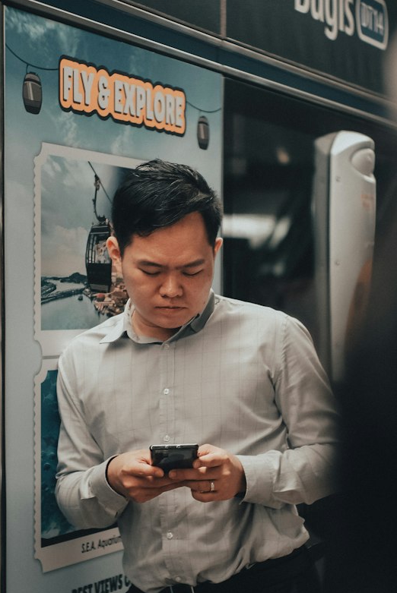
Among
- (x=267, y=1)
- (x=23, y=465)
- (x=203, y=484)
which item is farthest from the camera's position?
(x=267, y=1)

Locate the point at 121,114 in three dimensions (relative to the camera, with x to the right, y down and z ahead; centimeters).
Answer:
(-20, -47, 288)

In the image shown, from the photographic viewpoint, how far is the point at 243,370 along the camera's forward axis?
230cm

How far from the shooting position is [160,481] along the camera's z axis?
82.2 inches

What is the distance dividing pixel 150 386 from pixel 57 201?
0.57 metres

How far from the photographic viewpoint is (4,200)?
2.44 meters

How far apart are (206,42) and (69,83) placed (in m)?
0.68

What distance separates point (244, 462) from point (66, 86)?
104 centimetres

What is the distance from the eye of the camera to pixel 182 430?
90.1 inches

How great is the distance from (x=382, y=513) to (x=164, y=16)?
8.62ft

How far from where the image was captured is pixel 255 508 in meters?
2.29

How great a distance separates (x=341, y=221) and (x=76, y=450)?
6.17 feet

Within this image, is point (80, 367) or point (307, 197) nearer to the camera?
point (80, 367)

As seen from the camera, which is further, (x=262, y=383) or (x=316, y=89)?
(x=316, y=89)

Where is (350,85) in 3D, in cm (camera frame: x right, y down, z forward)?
(57, -80, 418)

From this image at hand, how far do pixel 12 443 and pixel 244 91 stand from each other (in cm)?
149

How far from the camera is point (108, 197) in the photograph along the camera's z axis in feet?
9.29

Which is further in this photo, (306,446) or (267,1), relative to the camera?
(267,1)

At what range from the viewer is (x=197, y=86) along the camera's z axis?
3.18m

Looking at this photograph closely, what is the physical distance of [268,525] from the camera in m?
2.30

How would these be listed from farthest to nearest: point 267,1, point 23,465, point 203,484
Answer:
point 267,1 > point 23,465 > point 203,484

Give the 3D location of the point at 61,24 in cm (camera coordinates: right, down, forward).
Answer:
(-32, -64, 262)

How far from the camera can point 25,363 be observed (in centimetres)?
251
